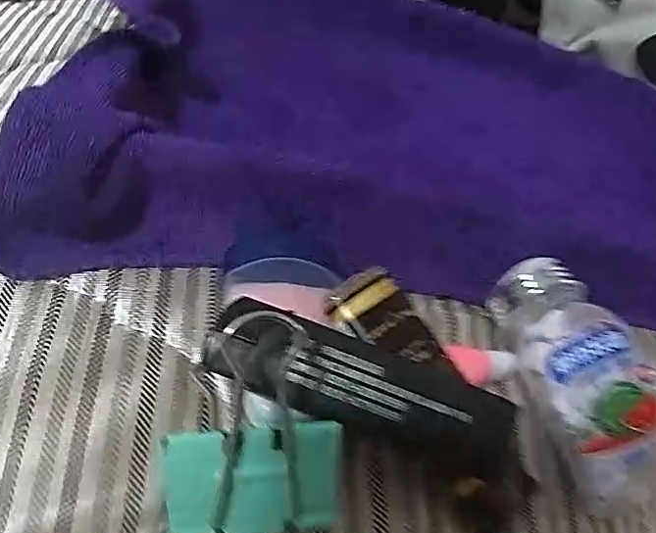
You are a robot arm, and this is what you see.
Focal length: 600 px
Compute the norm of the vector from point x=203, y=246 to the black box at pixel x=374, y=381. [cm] 7.4 cm
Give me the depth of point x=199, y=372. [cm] 16.1 cm
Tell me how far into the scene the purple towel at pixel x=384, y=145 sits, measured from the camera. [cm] 26.1 cm
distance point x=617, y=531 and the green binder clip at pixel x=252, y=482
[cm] 11.8 cm
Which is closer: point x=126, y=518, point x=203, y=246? Point x=126, y=518
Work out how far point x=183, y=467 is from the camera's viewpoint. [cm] 12.4 cm
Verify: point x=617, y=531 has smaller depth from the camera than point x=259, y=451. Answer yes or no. No
